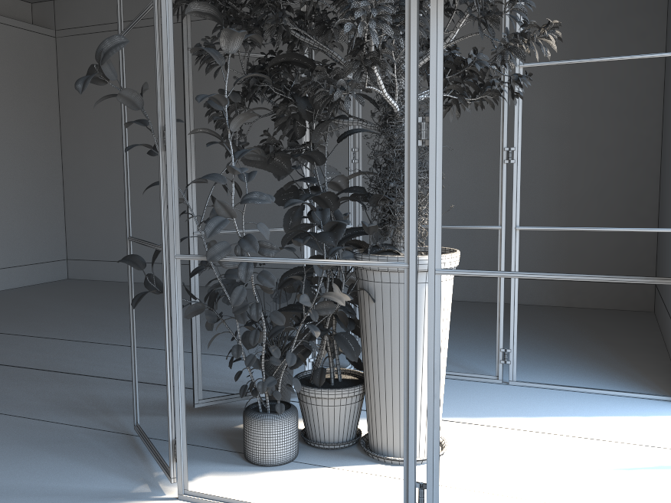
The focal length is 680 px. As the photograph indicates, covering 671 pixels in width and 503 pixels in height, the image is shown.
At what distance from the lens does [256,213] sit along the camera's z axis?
945 centimetres

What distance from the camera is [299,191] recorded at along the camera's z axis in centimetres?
438

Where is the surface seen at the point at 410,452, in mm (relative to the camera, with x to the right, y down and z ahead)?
(298, 793, 2680)

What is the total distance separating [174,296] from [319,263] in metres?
0.73

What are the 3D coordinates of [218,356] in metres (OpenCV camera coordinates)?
(-1.00, 0.90, 5.79)

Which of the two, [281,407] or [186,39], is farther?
[186,39]

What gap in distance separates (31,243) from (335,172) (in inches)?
292

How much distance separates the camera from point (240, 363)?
18.2ft

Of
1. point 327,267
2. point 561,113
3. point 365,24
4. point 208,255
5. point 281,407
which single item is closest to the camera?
point 365,24

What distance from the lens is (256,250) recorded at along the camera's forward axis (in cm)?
280

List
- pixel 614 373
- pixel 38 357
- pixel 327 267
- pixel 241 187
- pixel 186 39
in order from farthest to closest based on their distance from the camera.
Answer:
pixel 241 187 → pixel 38 357 → pixel 614 373 → pixel 186 39 → pixel 327 267

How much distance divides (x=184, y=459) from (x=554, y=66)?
21.3 feet

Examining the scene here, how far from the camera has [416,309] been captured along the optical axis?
8.62 feet

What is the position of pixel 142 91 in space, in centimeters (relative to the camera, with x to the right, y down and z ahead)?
(-94, -78, 329)

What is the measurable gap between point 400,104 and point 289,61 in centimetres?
75

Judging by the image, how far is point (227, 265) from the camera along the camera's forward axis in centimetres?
305

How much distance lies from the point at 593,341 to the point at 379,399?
348cm

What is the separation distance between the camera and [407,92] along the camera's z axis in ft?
8.42

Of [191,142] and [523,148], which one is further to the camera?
[523,148]

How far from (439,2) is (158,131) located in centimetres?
132

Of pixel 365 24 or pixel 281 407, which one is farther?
pixel 281 407

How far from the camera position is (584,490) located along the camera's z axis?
322cm

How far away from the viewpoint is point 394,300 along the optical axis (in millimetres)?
3411
